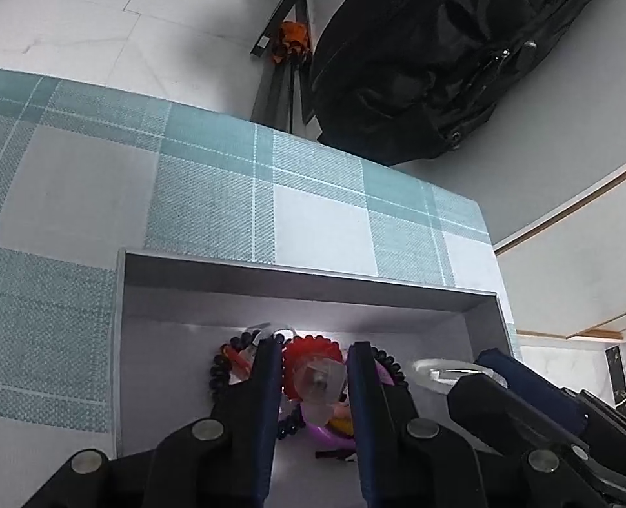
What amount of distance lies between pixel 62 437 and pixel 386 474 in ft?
0.411

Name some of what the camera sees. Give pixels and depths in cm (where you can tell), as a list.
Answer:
- black bag (468,19): 32.0 cm
- grey open box (301,280): 14.4 cm
- black bead bracelet (220,373)

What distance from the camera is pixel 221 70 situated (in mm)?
906

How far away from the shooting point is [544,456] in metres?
0.064

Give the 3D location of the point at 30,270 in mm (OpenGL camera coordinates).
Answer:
(-122, -7, -140)

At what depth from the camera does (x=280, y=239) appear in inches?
8.70

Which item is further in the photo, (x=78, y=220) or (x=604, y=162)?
(x=604, y=162)

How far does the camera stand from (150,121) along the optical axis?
209 mm

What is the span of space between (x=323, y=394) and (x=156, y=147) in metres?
0.162

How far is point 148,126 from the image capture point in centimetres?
20.6

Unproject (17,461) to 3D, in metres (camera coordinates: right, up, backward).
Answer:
(-0.112, -0.078, -0.104)

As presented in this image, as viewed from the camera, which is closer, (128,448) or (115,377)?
(115,377)

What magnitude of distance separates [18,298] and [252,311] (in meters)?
0.103

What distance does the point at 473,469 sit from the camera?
0.209 feet

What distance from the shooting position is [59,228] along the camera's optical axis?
0.155 metres

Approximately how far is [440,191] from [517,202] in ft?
0.469

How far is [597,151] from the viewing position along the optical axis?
0.318 m
